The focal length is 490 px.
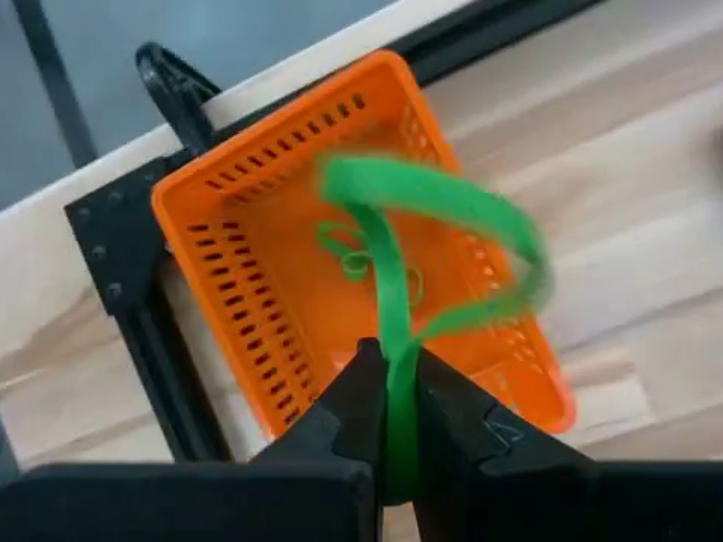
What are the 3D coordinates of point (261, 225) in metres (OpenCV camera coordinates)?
(-0.050, -0.023, 0.243)

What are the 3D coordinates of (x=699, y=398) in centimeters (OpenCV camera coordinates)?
(15.1, 5.7, 22.0)

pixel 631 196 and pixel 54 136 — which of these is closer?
pixel 631 196

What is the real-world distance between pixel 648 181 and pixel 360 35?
0.473 ft

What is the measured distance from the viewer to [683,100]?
8.37 inches

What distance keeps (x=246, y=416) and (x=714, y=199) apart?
24.3 cm

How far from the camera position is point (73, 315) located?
10.60 inches

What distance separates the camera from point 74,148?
117.2 centimetres

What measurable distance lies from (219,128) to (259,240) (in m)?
0.06

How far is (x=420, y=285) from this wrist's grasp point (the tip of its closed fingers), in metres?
0.13

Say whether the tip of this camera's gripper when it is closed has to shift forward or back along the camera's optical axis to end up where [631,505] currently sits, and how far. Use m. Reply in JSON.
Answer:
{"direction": "back", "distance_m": 0.074}

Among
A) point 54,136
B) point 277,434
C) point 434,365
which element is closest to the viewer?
point 434,365

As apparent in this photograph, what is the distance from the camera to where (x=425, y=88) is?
22.8 cm

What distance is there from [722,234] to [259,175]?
7.99 inches

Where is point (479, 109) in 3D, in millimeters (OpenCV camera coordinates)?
(54, -74, 226)

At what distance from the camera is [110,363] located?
0.27 metres

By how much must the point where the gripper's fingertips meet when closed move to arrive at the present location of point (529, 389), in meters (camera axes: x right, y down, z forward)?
(0.060, 0.027, 0.087)

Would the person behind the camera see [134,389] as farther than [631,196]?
Yes

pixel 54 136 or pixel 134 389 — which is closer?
pixel 134 389

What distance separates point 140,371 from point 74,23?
1.25m

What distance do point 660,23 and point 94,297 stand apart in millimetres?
307

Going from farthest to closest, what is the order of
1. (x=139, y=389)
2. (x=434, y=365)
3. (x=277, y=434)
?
(x=139, y=389) > (x=277, y=434) > (x=434, y=365)

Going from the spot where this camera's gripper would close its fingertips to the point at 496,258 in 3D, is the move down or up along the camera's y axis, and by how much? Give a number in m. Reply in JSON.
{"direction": "up", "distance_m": 0.025}

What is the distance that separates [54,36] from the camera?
115.7 cm

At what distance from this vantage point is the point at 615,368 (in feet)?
0.74

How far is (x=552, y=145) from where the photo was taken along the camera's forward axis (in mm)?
222

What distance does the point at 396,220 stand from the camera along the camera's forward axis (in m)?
0.23
